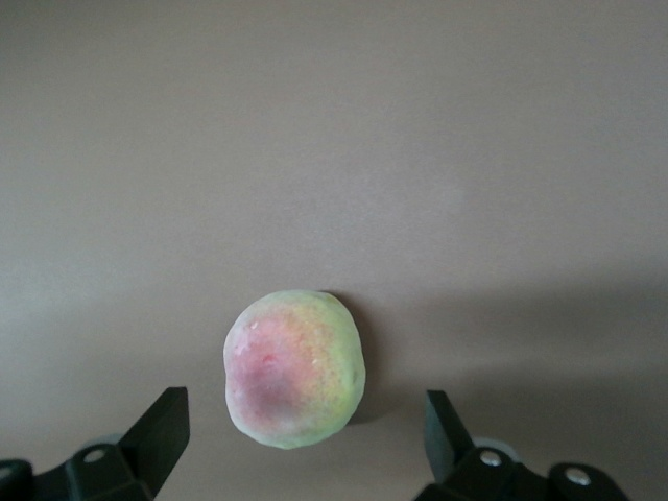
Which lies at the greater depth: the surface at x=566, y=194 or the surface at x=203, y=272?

surface at x=203, y=272

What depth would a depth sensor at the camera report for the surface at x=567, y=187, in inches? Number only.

8.2

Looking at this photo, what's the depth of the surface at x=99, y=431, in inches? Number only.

11.6

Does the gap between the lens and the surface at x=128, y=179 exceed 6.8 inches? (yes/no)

yes

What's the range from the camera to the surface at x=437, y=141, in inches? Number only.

9.0

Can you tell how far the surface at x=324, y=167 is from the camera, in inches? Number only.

9.8

